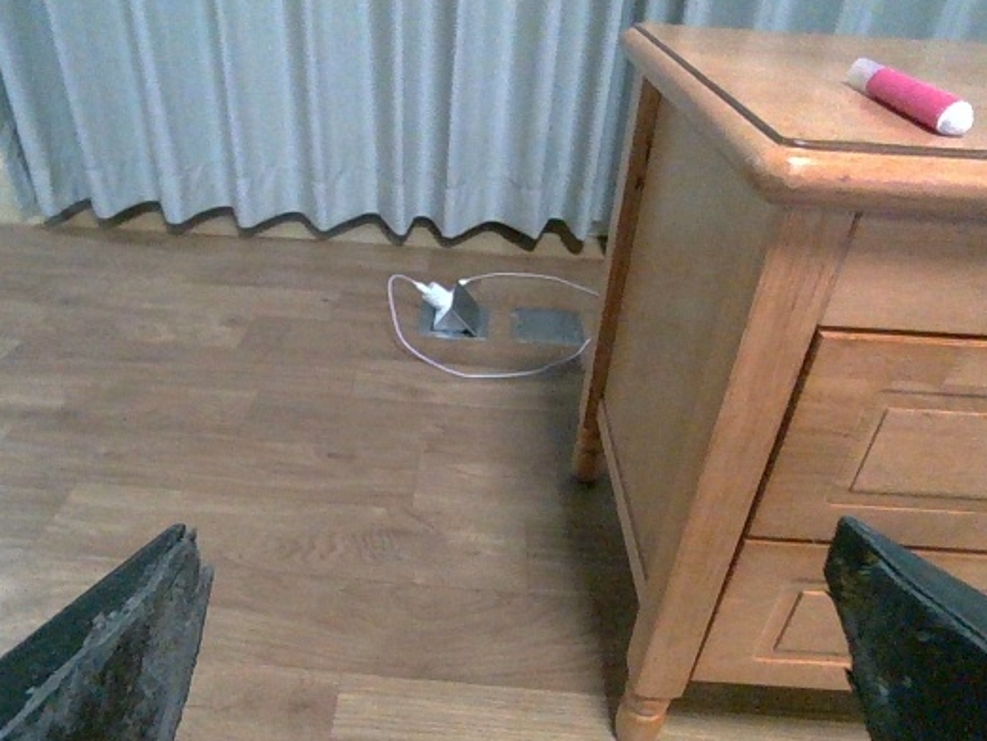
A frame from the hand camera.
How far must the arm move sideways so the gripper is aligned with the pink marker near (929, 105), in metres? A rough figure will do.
Right by 0.24 m.

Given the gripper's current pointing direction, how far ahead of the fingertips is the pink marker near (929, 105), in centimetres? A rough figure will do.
Around 32 cm.

